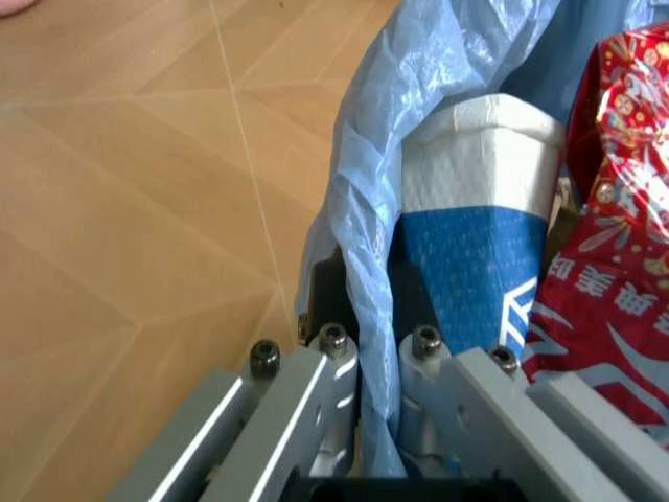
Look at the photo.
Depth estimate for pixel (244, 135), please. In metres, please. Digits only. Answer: 0.705
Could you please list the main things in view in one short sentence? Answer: A grey metal gripper, a translucent blue plastic bag, a blue and white container, a shiny red package and a tan floor are in view.
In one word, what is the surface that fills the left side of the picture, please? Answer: Floor
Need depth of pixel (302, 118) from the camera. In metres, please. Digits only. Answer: 0.763
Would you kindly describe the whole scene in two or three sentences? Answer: A grey metal gripper reaches in from the bottom of the picture, with a twisted strip of translucent blue plastic bag between its jaws. To the right are a crumpled blue and white container and a shiny red package with white lettering. The left side shows a tan floor with a pattern of angled lines.
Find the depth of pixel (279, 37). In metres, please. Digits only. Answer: 0.893
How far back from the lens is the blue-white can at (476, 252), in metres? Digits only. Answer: 0.127
